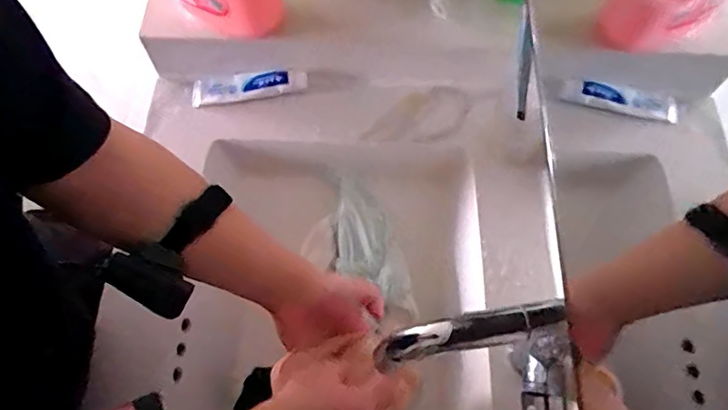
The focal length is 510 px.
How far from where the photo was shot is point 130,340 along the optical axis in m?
0.594

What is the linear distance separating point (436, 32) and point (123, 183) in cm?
44.7

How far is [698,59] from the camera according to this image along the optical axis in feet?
2.226

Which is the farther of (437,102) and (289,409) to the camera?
(437,102)

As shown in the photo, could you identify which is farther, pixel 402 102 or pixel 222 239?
pixel 402 102

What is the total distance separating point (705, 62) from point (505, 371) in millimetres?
495

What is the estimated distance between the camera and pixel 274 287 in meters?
0.494

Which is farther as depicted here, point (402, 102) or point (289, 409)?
point (402, 102)

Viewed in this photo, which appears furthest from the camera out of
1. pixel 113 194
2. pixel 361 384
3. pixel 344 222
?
pixel 344 222

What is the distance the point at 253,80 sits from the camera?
697 millimetres

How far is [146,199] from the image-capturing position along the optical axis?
43.2 cm

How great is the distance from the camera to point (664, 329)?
0.610m

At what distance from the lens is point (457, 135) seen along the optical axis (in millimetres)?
673

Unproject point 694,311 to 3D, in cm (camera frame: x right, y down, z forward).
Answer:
(38.7, 12.5, 59.4)

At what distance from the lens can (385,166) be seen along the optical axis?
0.691 metres

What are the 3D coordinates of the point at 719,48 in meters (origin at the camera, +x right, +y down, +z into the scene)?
(0.463, -0.204, 0.662)

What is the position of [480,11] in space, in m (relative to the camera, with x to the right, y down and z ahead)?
(0.152, -0.252, 0.662)

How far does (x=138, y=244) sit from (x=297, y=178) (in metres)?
0.307

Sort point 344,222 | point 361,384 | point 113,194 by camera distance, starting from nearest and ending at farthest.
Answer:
1. point 113,194
2. point 361,384
3. point 344,222

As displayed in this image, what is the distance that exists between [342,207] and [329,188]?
0.046 metres

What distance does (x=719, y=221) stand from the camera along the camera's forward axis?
443mm

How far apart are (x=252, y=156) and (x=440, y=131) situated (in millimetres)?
258

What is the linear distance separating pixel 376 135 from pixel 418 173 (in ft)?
0.261
